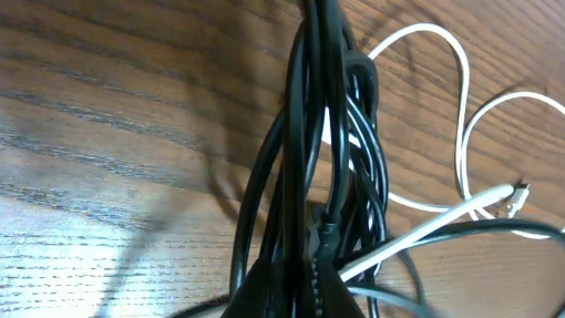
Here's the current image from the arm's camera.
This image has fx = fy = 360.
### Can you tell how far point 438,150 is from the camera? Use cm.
around 21.6 centimetres

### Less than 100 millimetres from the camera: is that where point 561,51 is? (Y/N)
N

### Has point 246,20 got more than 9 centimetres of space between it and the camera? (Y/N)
Y

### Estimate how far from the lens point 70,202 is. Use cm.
around 12.4 centimetres

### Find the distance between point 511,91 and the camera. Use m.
around 0.237 metres

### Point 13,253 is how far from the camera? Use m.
around 0.120 metres

